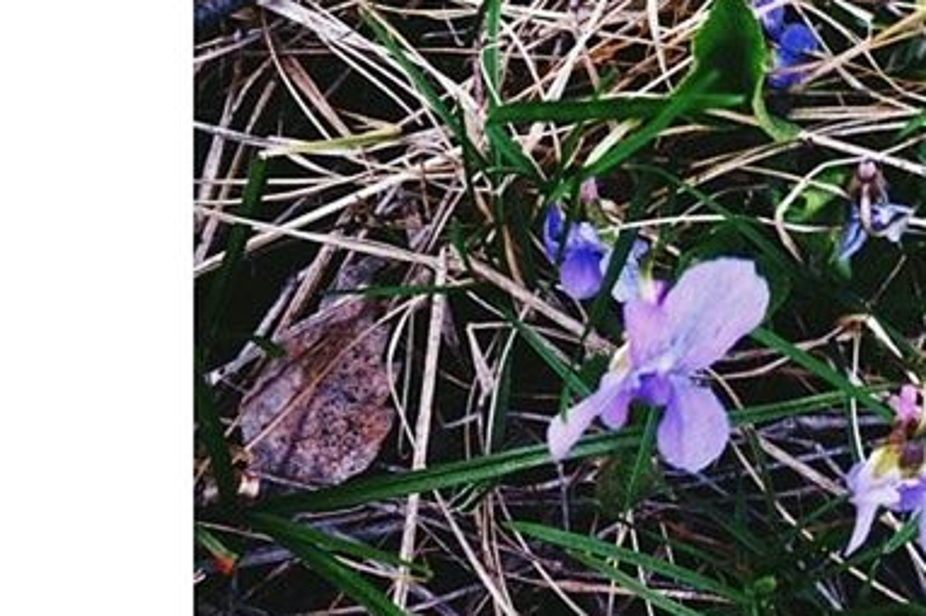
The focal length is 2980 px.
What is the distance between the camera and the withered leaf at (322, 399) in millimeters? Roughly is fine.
312 millimeters
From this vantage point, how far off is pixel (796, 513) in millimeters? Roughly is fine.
317 millimeters
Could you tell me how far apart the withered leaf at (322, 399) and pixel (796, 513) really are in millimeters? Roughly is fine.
51 millimeters
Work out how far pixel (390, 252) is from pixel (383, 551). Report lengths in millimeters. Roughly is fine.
31 millimeters
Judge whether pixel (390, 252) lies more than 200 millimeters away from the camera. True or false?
true
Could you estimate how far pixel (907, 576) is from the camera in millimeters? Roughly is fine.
319 millimeters
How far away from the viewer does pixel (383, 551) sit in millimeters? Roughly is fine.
312 millimeters
